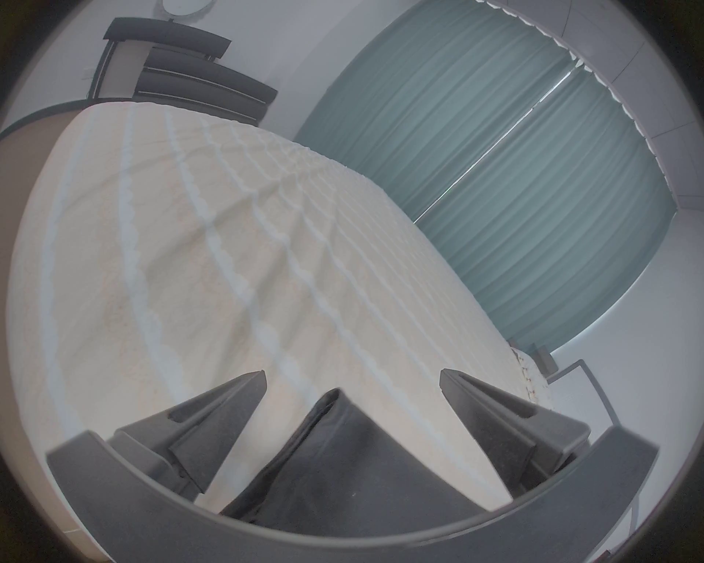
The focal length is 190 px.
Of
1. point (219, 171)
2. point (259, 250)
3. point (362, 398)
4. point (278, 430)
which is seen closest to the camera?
point (278, 430)

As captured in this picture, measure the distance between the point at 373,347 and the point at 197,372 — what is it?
170mm

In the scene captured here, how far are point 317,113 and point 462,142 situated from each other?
1449mm

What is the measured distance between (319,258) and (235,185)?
15.3 centimetres

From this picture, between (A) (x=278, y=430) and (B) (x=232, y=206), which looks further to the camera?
(B) (x=232, y=206)

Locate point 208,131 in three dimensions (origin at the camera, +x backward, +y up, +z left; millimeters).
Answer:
(-250, 286, 269)

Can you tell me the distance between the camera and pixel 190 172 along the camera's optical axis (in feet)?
0.56

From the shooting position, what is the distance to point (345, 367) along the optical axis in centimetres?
16.9

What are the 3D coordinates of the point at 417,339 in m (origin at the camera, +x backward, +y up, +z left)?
(-0.285, -0.091, -0.107)

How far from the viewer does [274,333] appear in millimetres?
143

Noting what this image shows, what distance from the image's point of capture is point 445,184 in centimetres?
130.0

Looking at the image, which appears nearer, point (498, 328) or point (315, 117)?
point (498, 328)

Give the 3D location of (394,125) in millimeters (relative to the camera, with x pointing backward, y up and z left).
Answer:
(-1317, 1320, -373)

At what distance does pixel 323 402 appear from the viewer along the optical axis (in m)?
0.13

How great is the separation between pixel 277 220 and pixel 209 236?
98 mm

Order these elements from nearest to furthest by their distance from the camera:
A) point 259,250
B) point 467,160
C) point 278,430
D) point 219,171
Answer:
1. point 278,430
2. point 259,250
3. point 219,171
4. point 467,160

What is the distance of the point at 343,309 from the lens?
0.709ft

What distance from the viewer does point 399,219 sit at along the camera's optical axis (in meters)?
0.86

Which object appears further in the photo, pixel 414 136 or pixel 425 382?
pixel 414 136

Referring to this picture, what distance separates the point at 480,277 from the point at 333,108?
2.07m

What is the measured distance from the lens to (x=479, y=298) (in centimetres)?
138.1

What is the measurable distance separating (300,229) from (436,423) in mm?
313

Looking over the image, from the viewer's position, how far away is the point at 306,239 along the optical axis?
0.25 metres
